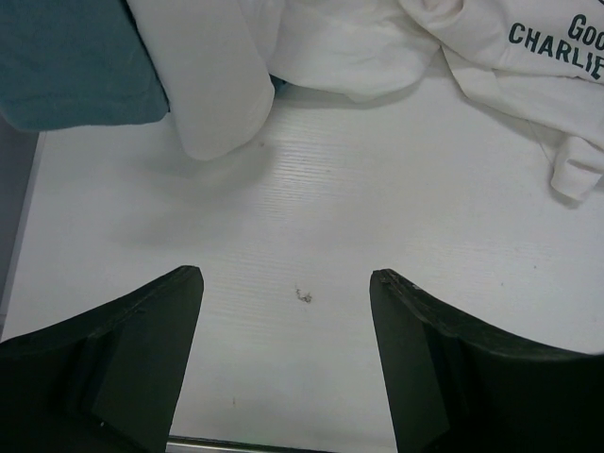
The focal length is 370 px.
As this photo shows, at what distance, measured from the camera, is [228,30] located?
0.730 ft

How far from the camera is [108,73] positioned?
199 mm

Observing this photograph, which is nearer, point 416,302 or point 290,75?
point 416,302

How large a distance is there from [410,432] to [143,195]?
34.5 centimetres

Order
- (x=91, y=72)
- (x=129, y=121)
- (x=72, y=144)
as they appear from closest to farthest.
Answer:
(x=91, y=72)
(x=129, y=121)
(x=72, y=144)

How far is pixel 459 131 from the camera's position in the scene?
387 millimetres

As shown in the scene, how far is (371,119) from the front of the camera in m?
0.39

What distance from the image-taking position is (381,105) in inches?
15.32

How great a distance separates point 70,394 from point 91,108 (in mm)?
195

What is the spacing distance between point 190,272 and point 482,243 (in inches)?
12.88

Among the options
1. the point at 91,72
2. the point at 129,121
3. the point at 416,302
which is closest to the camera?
the point at 416,302

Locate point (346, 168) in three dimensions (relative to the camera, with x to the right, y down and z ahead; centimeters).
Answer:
(5.0, -6.6, 38.0)

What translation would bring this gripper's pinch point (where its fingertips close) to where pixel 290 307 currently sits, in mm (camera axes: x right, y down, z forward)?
(-2, 56, 212)

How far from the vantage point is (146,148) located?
0.38 meters

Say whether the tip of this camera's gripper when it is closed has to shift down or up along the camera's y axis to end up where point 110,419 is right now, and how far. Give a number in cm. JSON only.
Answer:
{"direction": "down", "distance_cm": 2.4}

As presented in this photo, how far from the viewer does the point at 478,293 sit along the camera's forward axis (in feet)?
1.20

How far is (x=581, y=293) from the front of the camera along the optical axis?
0.37 meters

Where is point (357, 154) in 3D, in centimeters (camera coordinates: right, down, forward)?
(6.1, -8.1, 38.2)

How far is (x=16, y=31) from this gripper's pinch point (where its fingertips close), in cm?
15.9

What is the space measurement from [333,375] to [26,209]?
34.9 centimetres

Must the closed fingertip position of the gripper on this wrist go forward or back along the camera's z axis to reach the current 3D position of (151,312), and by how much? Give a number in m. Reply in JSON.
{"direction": "back", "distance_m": 0.049}

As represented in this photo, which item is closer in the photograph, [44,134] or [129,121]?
[129,121]

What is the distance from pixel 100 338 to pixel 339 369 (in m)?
0.31

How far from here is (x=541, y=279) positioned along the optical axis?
367 millimetres

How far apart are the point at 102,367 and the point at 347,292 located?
303mm

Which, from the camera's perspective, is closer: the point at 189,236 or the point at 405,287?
the point at 405,287

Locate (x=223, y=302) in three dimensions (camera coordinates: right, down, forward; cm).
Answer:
(-7.3, 6.9, 36.1)
